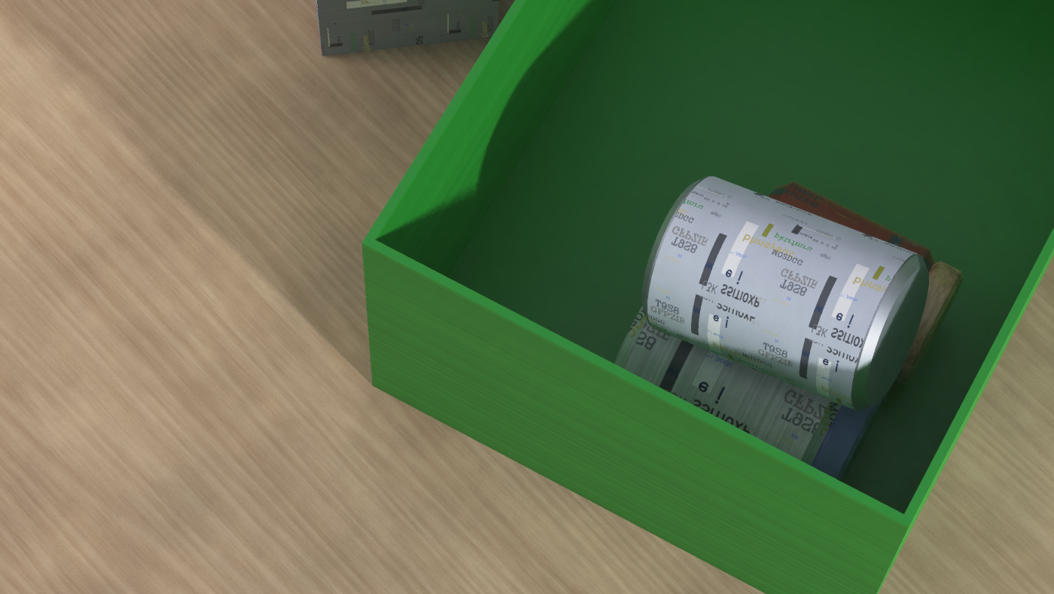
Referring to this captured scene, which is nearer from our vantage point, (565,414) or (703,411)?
(703,411)

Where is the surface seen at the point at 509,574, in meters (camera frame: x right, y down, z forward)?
(-0.008, 0.130, 1.306)

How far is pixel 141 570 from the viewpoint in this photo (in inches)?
51.27

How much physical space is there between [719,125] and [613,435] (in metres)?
0.23

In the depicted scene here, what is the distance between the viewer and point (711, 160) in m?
1.39

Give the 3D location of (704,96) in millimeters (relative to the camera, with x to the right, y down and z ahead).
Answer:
(90, -102, 1403)

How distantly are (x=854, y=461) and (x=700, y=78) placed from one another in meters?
0.22

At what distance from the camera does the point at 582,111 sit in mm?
1398

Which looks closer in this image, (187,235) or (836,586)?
(836,586)

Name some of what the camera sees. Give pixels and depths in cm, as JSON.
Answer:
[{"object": "can", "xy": [785, 292], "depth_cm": 120.1}]

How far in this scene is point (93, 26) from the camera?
1.41 metres

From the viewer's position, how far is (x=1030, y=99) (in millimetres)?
1407

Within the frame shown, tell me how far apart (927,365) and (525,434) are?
20.7 centimetres

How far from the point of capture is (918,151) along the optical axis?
1394mm

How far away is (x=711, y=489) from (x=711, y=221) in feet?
0.39

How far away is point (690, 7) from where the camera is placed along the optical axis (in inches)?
56.01

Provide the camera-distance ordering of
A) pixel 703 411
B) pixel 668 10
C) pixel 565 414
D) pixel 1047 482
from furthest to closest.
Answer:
pixel 668 10 > pixel 1047 482 > pixel 565 414 > pixel 703 411

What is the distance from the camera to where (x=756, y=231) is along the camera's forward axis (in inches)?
47.79
